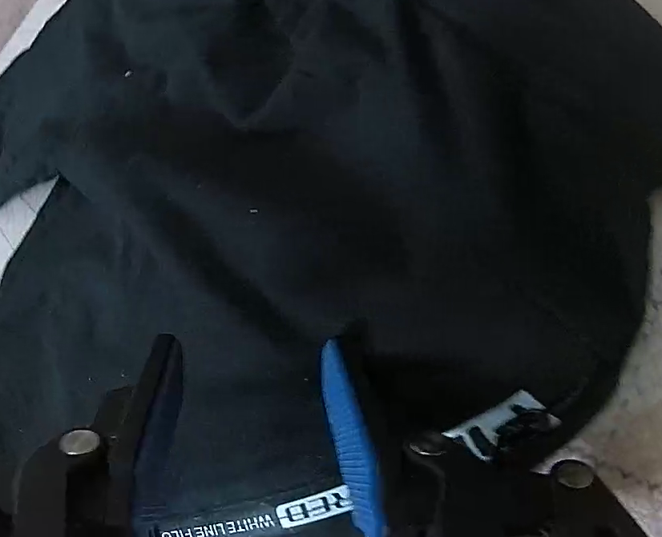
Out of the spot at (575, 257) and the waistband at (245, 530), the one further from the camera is the waistband at (245, 530).
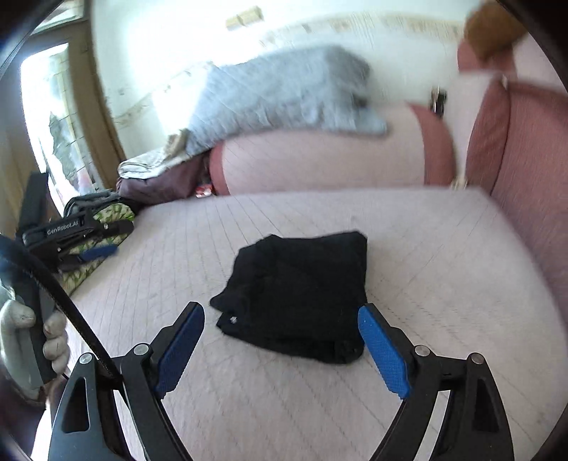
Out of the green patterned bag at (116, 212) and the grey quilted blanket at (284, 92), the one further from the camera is the green patterned bag.
